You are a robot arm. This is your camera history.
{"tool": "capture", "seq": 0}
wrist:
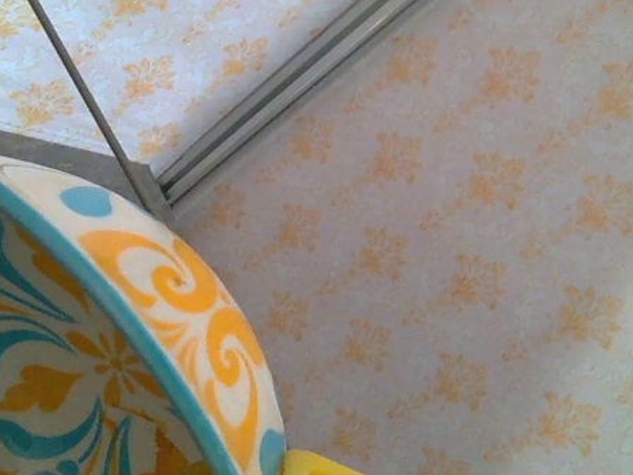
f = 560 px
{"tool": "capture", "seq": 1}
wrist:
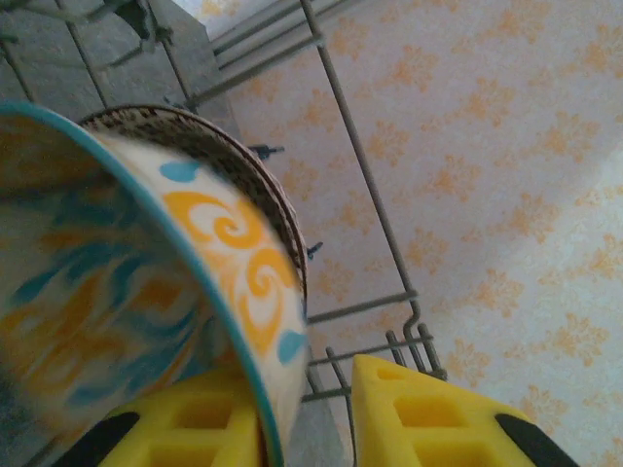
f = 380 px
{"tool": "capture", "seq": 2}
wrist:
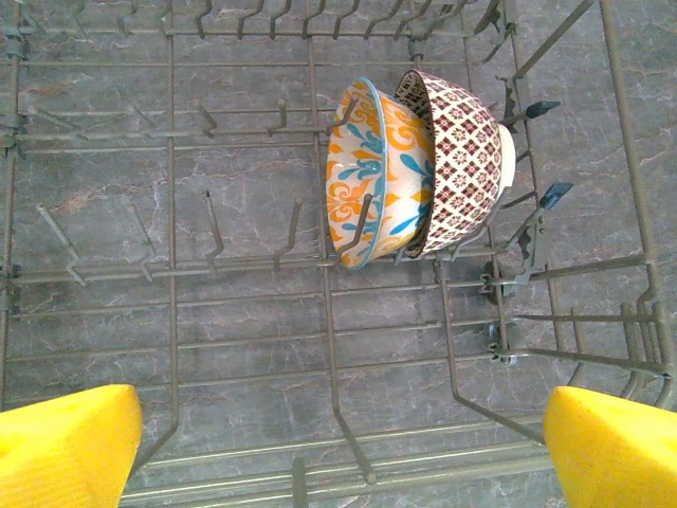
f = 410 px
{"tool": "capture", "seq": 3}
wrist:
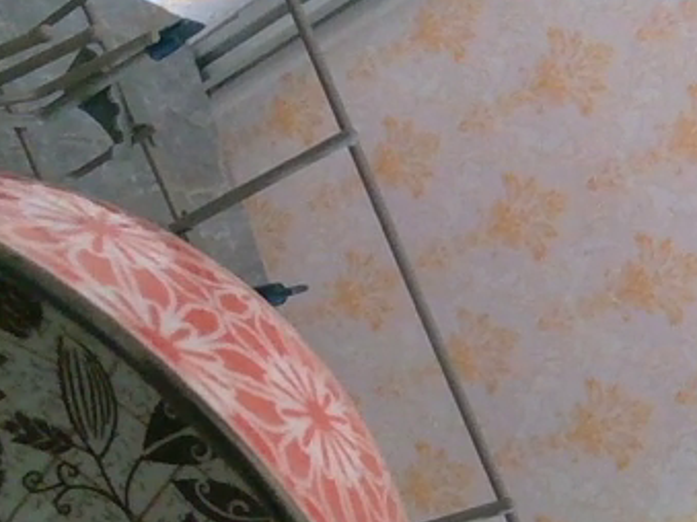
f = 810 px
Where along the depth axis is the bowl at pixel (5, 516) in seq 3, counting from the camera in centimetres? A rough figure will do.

In camera coordinates, the bowl at pixel (5, 516) in seq 3 has a depth of 13 centimeters.

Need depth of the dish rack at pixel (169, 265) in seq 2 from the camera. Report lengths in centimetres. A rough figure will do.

The estimated depth of the dish rack at pixel (169, 265) in seq 2 from the camera is 32 centimeters.

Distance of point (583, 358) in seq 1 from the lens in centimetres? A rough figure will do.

Point (583, 358) in seq 1 is at a depth of 42 centimeters.

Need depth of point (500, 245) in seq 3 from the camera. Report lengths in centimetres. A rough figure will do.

The distance between the camera and point (500, 245) in seq 3 comes out to 52 centimeters.

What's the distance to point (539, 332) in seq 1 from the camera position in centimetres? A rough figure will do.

Point (539, 332) in seq 1 sits 43 centimeters from the camera.

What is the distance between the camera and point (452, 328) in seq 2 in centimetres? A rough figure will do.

The z-distance from the camera to point (452, 328) in seq 2 is 34 centimeters.

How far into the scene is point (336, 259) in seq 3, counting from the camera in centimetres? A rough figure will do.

Looking through the camera, point (336, 259) in seq 3 is about 58 centimeters away.

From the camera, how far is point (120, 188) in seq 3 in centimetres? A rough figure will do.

The estimated depth of point (120, 188) in seq 3 from the camera is 44 centimeters.

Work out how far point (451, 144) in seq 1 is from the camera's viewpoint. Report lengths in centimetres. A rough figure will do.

From where the picture was taken, point (451, 144) in seq 1 is about 45 centimeters away.

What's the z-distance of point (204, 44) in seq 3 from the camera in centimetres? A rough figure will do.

Point (204, 44) in seq 3 appears at a camera distance of 60 centimeters.

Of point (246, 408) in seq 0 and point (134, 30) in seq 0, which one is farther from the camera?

Out of point (134, 30) in seq 0 and point (246, 408) in seq 0, the one further from the camera is point (134, 30) in seq 0.

